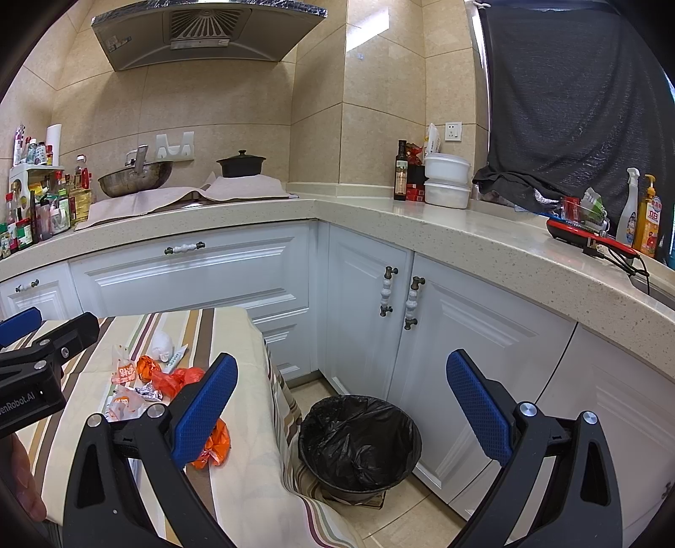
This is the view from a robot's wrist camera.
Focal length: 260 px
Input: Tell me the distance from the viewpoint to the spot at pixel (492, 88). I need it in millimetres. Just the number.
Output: 745
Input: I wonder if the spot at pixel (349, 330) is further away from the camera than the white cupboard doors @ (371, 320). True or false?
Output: True.
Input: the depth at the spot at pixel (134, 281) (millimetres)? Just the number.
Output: 561
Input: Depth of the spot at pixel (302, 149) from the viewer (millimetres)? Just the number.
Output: 1090
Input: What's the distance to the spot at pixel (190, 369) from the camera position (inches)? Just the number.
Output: 11.8
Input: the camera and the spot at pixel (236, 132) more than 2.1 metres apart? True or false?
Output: False.
